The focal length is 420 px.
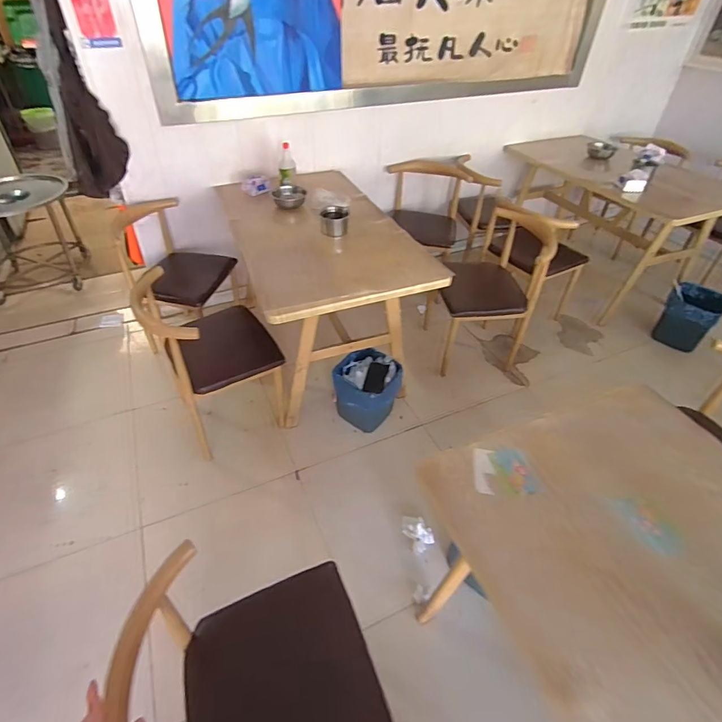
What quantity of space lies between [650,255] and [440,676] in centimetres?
221.5

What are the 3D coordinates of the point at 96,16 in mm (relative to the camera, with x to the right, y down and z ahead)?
(-1100, -1429, 1579)

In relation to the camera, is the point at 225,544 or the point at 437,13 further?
the point at 437,13

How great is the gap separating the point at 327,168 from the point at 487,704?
2.365m

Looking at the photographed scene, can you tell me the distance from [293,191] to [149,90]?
2.567 ft

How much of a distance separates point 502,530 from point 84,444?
172.7cm

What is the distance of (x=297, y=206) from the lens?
1945mm

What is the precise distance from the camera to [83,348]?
83.56 inches

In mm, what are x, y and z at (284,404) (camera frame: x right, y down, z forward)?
(-342, 183, 1839)

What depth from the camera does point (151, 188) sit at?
200.0cm

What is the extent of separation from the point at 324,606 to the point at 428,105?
8.374 ft

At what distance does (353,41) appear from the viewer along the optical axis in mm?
2108

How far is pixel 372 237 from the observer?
1.739 m

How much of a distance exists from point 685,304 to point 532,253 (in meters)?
0.917

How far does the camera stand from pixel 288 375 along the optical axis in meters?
1.806

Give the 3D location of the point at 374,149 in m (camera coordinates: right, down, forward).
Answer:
(0.072, -1.240, 2.393)

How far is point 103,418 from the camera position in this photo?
73.97 inches

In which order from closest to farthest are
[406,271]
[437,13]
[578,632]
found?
[578,632] → [406,271] → [437,13]

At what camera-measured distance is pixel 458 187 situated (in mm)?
2618

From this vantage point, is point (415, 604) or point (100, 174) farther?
point (100, 174)

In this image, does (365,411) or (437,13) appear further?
(437,13)

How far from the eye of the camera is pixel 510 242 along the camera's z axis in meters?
2.100

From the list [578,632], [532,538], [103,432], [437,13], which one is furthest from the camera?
[437,13]
